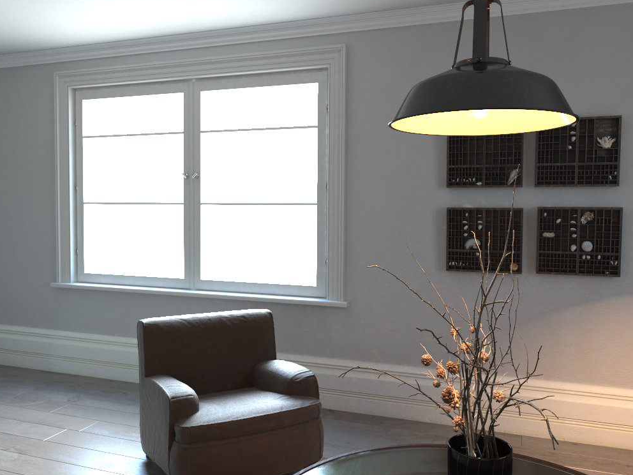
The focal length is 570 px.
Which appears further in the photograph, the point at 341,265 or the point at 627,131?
the point at 341,265

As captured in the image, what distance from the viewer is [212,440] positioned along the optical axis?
2603 millimetres

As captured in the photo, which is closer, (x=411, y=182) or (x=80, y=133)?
(x=411, y=182)

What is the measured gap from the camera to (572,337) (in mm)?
3507

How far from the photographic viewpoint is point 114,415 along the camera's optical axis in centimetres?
389

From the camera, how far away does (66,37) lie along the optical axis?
4400mm

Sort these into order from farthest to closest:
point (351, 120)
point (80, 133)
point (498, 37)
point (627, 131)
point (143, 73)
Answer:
point (80, 133)
point (143, 73)
point (351, 120)
point (498, 37)
point (627, 131)

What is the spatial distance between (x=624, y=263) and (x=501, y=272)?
0.71 metres

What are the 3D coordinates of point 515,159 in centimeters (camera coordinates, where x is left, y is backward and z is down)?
(-126, -356, -49)

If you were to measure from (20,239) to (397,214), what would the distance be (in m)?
3.39

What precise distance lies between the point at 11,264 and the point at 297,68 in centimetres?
315

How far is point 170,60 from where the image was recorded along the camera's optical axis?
14.5 ft

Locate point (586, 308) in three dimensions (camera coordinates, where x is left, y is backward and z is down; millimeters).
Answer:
(-1660, -3472, 437)

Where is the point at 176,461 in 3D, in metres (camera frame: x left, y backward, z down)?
(0.64, -2.59, 1.02)

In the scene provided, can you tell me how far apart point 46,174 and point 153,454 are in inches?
117

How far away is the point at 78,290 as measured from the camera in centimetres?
484

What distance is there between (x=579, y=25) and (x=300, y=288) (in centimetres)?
250

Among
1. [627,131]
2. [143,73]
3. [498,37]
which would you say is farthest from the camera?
[143,73]

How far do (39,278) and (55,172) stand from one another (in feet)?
3.12

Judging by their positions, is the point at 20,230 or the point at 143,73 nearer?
the point at 143,73

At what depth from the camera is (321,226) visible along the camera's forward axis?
409 cm

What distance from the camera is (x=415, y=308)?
3838 millimetres

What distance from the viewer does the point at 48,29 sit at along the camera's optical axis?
4197 millimetres
